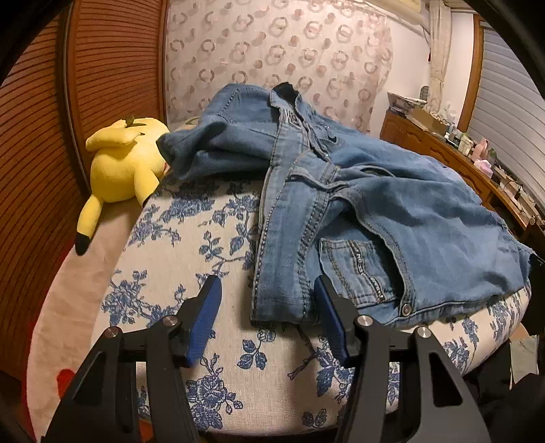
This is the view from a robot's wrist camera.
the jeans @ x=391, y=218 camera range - 179 millimetres
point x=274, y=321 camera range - 120 millimetres
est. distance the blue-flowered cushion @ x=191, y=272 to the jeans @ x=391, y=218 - 182 millimetres
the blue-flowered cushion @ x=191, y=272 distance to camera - 138 millimetres
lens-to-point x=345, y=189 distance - 159 millimetres
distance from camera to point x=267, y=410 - 80 millimetres
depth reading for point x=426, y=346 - 53 millimetres
